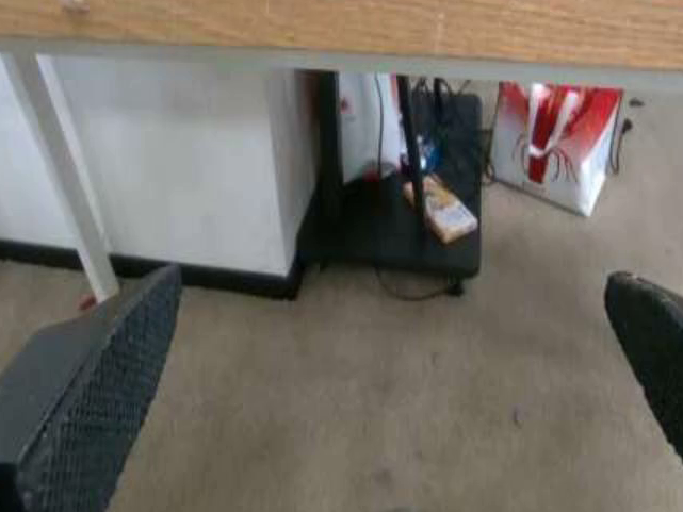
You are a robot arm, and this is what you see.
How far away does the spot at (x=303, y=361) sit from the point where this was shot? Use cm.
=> 104.3 centimeters.
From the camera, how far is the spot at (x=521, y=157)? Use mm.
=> Roughly 1338 millimeters from the viewpoint.
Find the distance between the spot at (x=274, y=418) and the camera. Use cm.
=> That's 96.0 centimeters.
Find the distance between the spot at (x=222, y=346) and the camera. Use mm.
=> Roughly 1077 millimeters.
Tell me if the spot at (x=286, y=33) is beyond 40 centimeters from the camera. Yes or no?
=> No.
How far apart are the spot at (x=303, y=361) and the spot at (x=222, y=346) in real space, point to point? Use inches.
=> Looks like 6.9 inches.
